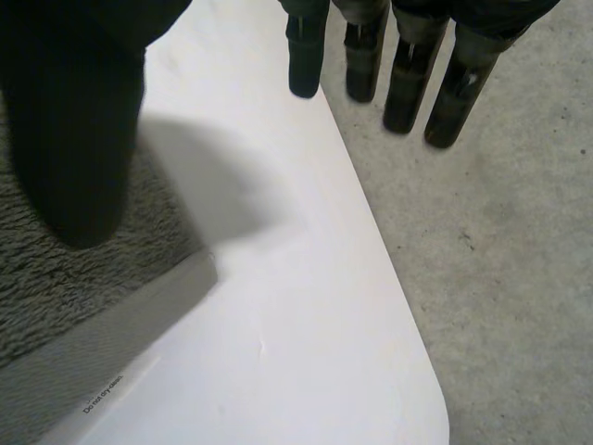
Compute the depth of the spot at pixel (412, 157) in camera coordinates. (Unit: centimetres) About 51 centimetres.
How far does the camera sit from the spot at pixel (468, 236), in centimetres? About 49 centimetres.
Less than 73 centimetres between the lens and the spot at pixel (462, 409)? Yes.
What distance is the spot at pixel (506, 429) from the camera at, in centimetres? About 51 centimetres.
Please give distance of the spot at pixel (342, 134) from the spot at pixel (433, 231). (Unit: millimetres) About 191 millimetres.
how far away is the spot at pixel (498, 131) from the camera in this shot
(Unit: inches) About 18 inches.
